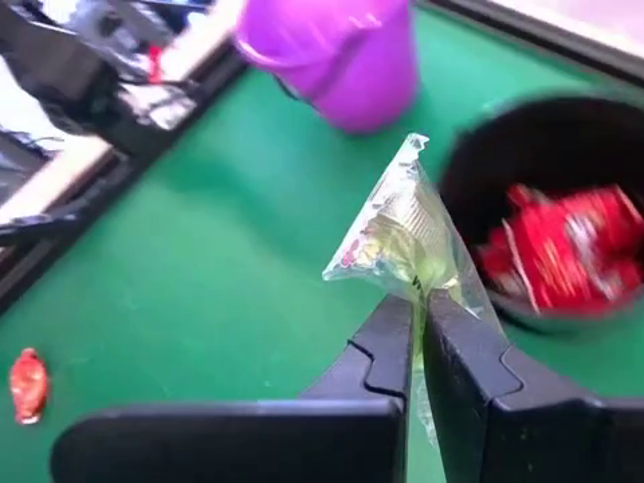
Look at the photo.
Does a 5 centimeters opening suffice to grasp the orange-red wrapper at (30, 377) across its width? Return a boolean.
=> True
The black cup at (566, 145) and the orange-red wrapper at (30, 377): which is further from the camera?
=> The orange-red wrapper.
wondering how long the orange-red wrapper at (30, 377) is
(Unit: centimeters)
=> 7.9 centimeters.
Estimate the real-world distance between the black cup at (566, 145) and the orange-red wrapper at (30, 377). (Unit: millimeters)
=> 568 millimeters.
